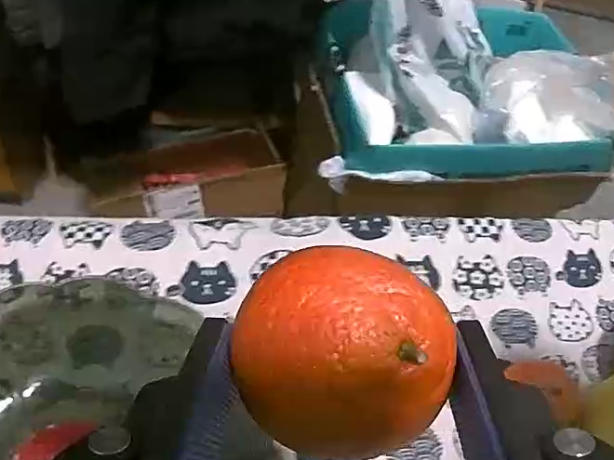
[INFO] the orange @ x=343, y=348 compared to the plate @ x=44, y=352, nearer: orange
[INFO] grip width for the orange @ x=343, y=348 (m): 0.04
